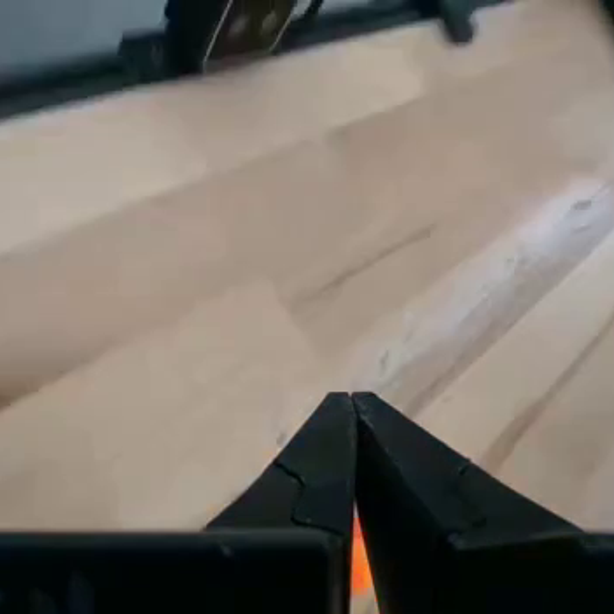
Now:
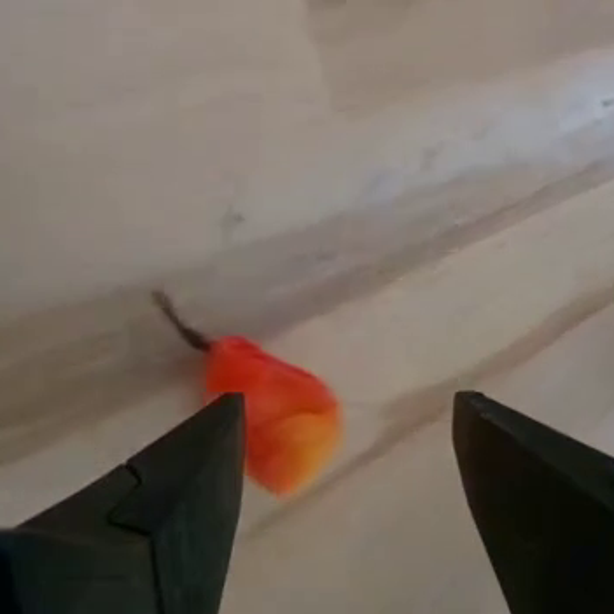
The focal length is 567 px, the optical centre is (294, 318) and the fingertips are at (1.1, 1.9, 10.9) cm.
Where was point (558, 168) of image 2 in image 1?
[468, 338]
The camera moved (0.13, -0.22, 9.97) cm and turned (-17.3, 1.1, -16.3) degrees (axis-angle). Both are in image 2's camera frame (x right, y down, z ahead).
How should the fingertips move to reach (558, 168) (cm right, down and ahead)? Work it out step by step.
Match in image 1: (468, 338)
Lens distortion: small
With the camera's turn undone = (468, 338) rotated by (17.3, -1.1, 16.3) degrees = (472, 214)
Disparity in x = 472 - 558 = -86 px
Pixels from centre = 472 - 294 = 178 px
Depth = (focal length * move right - pixels from centre * move ahead) / disparity = (567 * 0.13 - 178 * 9.97) / (-86) = (73.71 - 1774.66) / (-86) = -1700.95 / (-86) = 19.8 cm
Right of the camera = (x - centre x) * depth / focal length = (558 - 294) * 19.8 / 567 = 9.2 cm
Down from the camera = (y - centre y) * depth / focal length = (168 - 318) * 19.8 / 567 = -5.2 cm
From the fingertips = (right, down, depth) - fingertips = (9.2, -5.2, 19.8) - (1.1, 1.9, 10.9) = (8.1, -7.1, 8.9) cm
Would the fingertips close on that exact spot? no
